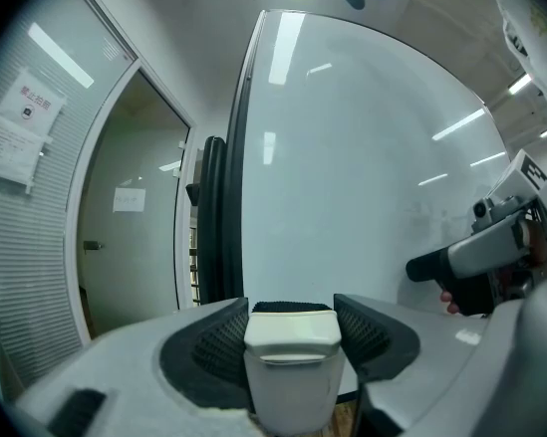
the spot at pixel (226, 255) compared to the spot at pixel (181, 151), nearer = the spot at pixel (226, 255)
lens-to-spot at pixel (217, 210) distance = 5 in
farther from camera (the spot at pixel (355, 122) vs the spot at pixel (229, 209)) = the spot at pixel (355, 122)
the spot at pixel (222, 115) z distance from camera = 61 in
